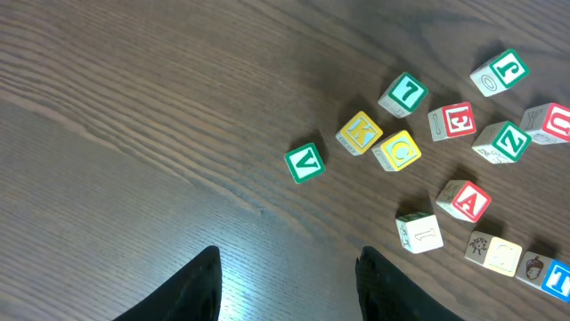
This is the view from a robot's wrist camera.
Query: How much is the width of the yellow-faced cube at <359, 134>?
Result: Roughly 34 mm.
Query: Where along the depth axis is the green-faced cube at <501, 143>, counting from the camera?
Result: 272 mm from the camera.
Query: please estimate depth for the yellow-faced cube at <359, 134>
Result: The camera is 271 mm from the yellow-faced cube at <359, 134>.
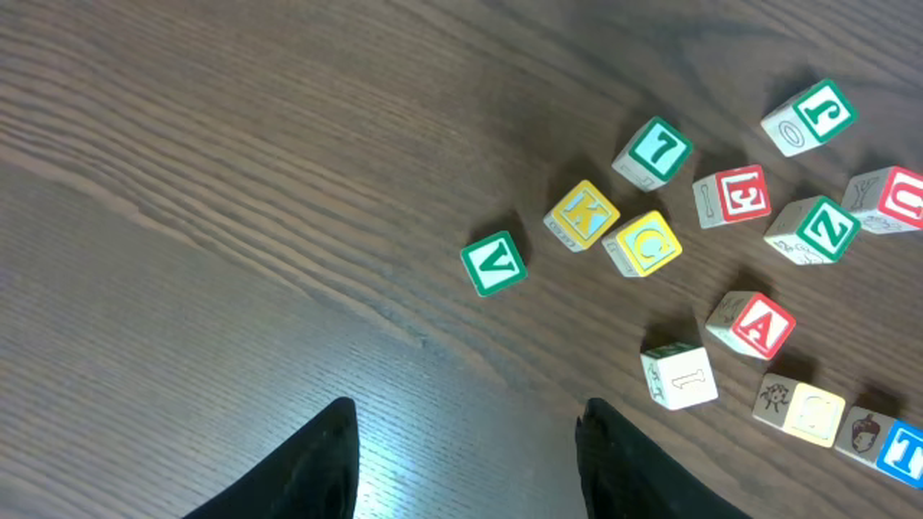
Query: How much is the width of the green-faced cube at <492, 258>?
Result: Roughly 31 mm.
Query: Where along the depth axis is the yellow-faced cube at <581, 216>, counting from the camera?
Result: 271 mm from the camera.
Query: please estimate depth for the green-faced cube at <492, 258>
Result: The camera is 269 mm from the green-faced cube at <492, 258>.
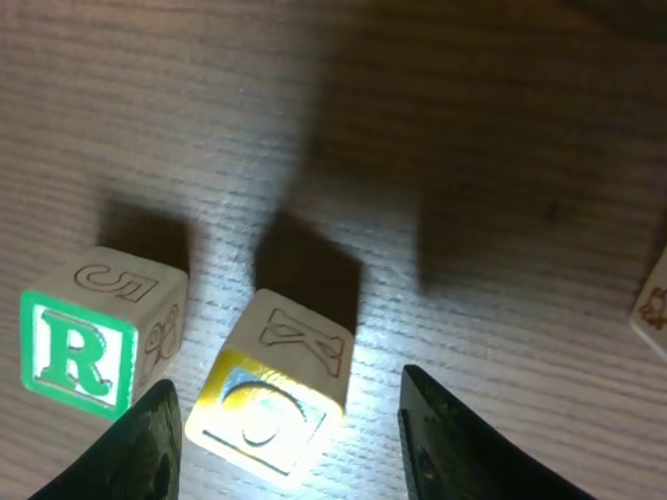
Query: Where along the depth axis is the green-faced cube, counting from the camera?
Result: 100 mm from the camera.
